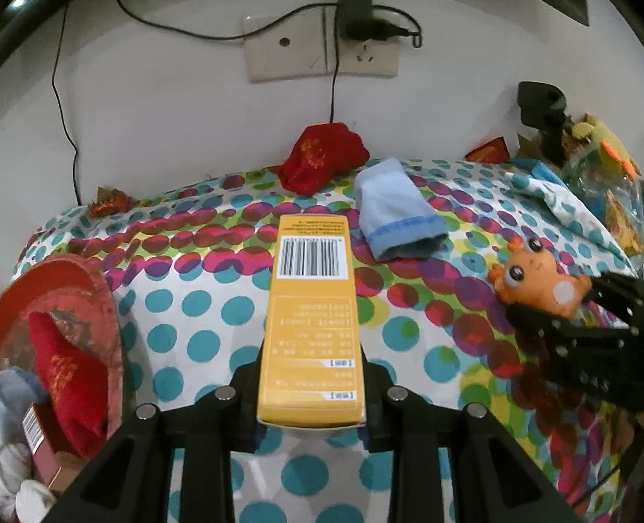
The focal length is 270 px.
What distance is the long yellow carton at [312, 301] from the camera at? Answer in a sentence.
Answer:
The long yellow carton at [312, 301] appears at a camera distance of 87 mm.
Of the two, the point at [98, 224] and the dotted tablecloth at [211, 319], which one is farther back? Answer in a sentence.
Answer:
Of the two, the point at [98, 224] and the dotted tablecloth at [211, 319], the farther is the point at [98, 224].
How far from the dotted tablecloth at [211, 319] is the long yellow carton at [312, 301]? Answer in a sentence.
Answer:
The distance separating the long yellow carton at [312, 301] and the dotted tablecloth at [211, 319] is roughly 115 mm.
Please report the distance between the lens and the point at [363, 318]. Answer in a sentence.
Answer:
The camera is separated from the point at [363, 318] by 171 mm.
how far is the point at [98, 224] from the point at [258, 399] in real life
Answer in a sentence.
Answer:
In the real scene, the point at [258, 399] and the point at [98, 224] are separated by 351 mm, point to point.
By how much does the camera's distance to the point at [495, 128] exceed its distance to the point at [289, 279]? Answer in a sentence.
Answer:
The point at [495, 128] sits deeper in the scene than the point at [289, 279], by 219 mm.
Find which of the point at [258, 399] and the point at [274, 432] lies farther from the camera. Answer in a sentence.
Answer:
Ranking the point at [258, 399] and the point at [274, 432] by depth, the farther comes out as the point at [274, 432].
